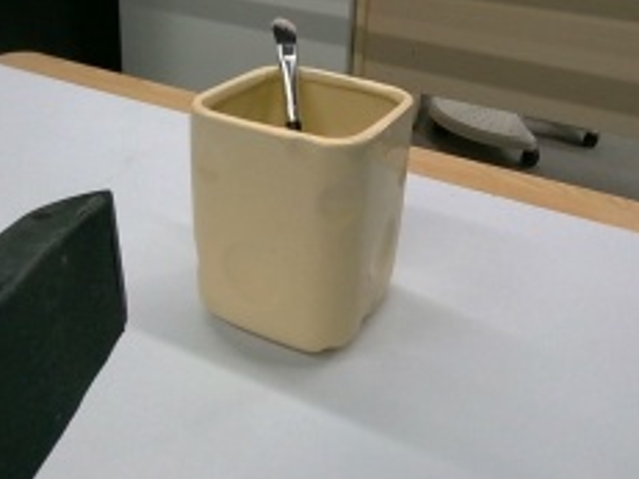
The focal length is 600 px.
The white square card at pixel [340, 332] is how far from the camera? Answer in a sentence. I don't see a white square card.
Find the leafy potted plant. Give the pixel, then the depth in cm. I can't answer that: there isn't a leafy potted plant in the photo.
